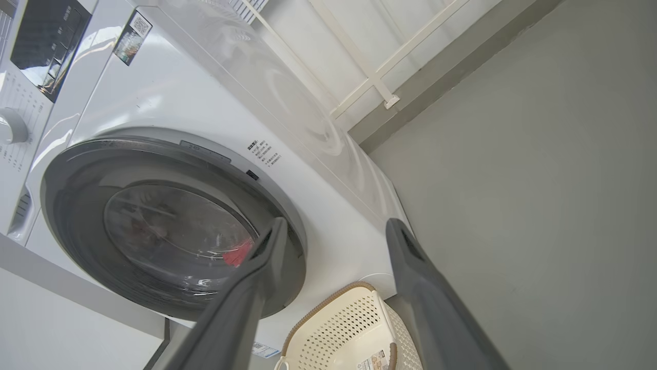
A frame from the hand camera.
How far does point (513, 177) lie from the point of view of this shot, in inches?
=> Depth: 25.2 inches.
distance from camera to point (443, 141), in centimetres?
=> I'd say 94.9 centimetres.
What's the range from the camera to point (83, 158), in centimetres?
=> About 36.5 centimetres from the camera.
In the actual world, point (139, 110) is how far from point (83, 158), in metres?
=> 0.109 metres or so.
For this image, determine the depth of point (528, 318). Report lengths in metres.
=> 0.437 metres.
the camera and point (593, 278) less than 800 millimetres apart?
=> Yes
